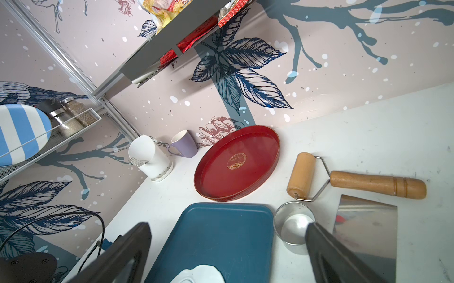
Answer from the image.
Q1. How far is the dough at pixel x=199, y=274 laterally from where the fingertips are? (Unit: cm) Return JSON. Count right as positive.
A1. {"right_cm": -5.6}

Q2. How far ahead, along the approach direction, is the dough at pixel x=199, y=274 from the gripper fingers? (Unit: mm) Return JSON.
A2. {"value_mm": 101}

